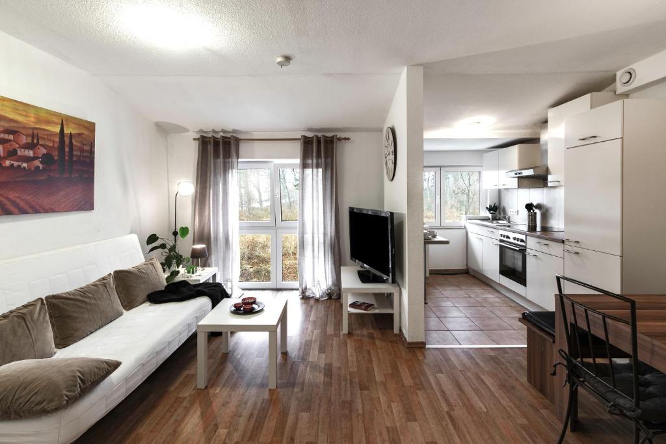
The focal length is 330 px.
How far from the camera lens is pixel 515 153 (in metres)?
4.59

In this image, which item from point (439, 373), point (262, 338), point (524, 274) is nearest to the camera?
point (439, 373)

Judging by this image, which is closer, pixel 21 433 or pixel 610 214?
pixel 21 433

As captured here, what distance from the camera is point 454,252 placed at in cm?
586

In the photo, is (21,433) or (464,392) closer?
(21,433)

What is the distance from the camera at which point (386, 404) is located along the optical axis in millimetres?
2070

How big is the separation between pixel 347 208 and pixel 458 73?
2166 millimetres

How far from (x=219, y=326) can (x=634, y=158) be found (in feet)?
10.5

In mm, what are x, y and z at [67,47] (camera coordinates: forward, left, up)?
(2461, 1974, 1303)

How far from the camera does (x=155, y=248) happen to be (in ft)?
12.4

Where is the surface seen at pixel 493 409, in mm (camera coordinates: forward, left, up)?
(1990, -969, -1132)

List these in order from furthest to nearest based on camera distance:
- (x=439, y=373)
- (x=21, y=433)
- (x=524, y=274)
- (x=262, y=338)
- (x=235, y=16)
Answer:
(x=524, y=274), (x=262, y=338), (x=439, y=373), (x=235, y=16), (x=21, y=433)

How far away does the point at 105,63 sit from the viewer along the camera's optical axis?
9.00 ft

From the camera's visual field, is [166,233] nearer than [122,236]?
No

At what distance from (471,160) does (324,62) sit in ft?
13.4

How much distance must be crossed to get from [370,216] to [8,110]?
9.65 ft

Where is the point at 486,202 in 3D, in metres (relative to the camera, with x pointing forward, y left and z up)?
(5.88, -2.73, 0.35)

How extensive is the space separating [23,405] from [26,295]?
41.1 inches

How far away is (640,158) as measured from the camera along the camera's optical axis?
7.87ft

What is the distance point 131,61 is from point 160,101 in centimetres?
93

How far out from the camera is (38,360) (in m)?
1.61

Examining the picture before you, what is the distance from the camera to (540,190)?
177 inches

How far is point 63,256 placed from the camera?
246 cm
